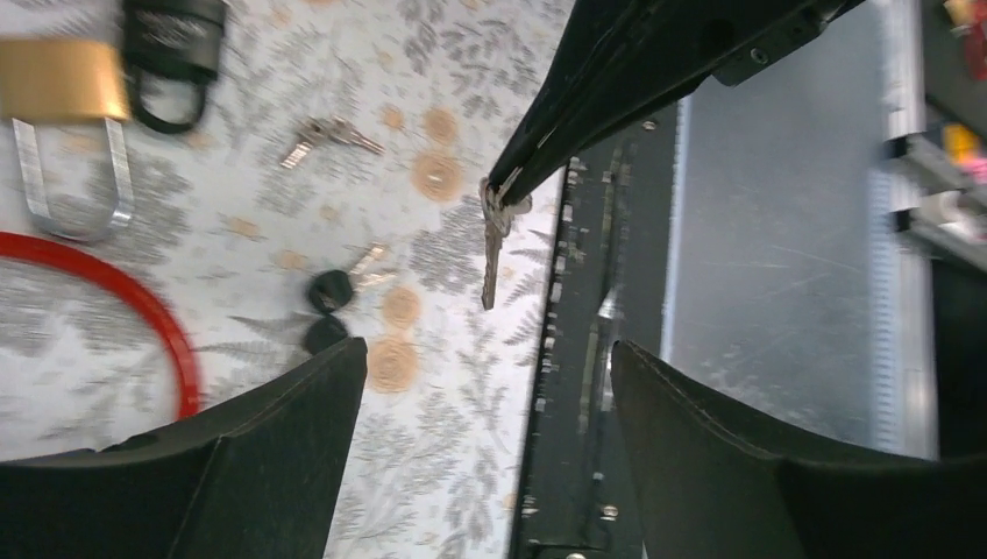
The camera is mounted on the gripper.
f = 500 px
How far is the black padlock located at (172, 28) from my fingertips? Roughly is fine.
approx. 30 cm
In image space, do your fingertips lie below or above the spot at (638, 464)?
above
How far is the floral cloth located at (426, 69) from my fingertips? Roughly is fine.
approx. 32 cm
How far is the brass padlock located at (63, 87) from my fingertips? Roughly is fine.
approx. 30 cm
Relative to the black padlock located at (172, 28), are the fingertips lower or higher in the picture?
lower
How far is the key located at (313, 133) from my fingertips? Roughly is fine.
approx. 27 cm
